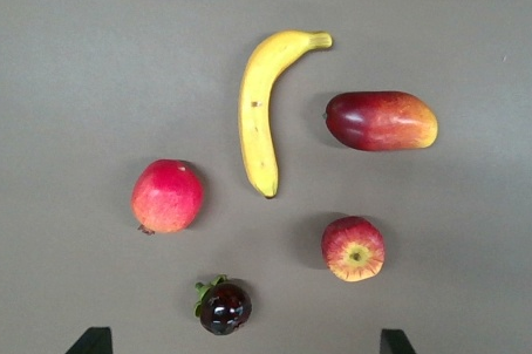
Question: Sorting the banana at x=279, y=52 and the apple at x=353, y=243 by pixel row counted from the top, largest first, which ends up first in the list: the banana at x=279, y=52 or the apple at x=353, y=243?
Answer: the apple

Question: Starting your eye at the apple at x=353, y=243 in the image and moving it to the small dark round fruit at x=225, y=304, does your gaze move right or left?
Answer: left

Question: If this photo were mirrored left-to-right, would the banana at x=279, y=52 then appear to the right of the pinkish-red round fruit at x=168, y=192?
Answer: no

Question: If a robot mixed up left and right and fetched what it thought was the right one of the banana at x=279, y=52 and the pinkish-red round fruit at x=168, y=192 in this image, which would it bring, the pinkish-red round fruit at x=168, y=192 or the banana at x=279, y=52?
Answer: the pinkish-red round fruit

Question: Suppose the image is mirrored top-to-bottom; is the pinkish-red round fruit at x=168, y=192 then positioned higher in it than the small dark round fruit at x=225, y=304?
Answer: no

